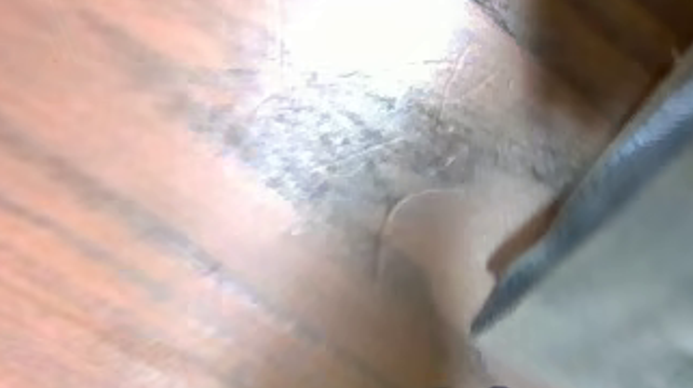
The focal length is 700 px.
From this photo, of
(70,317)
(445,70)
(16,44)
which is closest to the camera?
(445,70)

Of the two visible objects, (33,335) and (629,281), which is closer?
(629,281)

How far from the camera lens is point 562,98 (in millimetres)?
109

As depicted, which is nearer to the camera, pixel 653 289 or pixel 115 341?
pixel 653 289

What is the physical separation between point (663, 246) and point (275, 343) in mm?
86

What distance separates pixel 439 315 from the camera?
0.464 ft

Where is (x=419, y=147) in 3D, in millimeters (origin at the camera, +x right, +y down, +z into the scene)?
(13, -8, 122)

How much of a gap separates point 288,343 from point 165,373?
36 mm

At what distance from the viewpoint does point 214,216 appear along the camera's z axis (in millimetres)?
144

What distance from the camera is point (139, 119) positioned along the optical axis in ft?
0.447

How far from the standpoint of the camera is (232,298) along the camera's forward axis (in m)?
0.155

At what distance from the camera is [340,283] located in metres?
0.145

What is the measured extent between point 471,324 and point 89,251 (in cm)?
8.2

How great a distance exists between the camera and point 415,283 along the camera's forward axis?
139mm

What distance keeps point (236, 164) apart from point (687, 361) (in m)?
0.093

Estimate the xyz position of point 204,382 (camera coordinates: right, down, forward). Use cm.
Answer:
(-3.2, 4.4, 17.4)

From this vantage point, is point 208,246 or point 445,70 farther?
point 208,246

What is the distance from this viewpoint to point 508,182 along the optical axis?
0.120 meters

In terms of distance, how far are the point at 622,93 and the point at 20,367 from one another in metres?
0.160

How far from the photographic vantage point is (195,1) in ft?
0.392

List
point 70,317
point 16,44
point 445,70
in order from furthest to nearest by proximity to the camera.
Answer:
1. point 70,317
2. point 16,44
3. point 445,70

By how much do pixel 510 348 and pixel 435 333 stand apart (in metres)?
0.016

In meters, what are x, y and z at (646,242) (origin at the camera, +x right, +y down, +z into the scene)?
(0.052, 0.009, 0.116)
